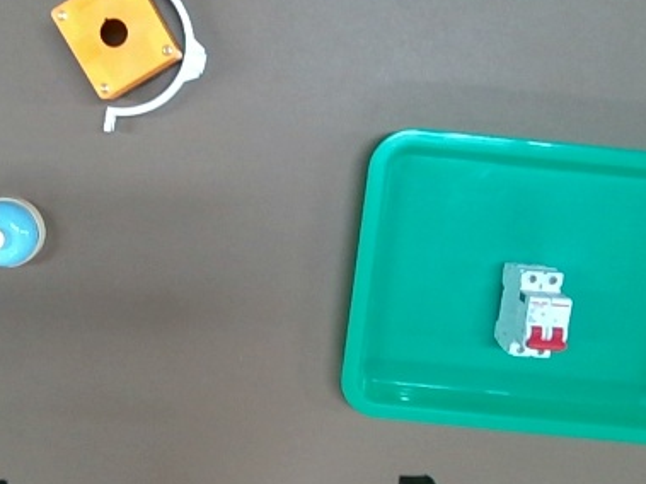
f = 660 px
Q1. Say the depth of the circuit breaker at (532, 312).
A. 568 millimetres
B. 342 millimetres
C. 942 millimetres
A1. A

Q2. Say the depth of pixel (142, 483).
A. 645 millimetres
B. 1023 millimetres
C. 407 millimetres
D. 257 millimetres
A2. A

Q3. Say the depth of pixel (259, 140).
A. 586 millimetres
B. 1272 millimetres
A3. A

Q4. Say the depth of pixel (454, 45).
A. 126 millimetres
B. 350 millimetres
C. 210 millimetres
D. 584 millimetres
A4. D

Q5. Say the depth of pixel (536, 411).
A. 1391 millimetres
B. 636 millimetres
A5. B

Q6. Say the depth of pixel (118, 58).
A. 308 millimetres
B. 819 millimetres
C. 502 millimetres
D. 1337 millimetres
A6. C

